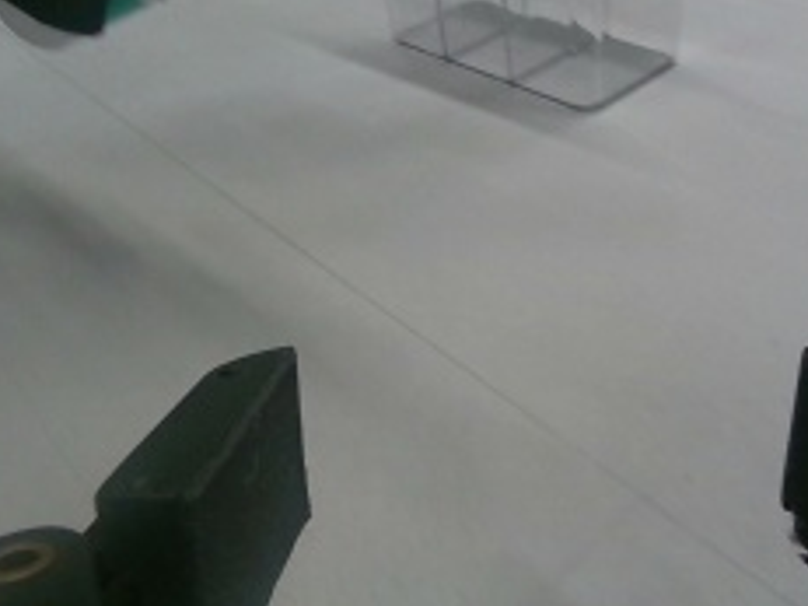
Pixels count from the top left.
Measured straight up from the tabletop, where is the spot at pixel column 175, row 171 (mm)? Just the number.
0
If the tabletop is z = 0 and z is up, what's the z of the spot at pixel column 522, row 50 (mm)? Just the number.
18
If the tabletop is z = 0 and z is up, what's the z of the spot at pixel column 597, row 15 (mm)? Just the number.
36
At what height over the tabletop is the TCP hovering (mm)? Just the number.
60
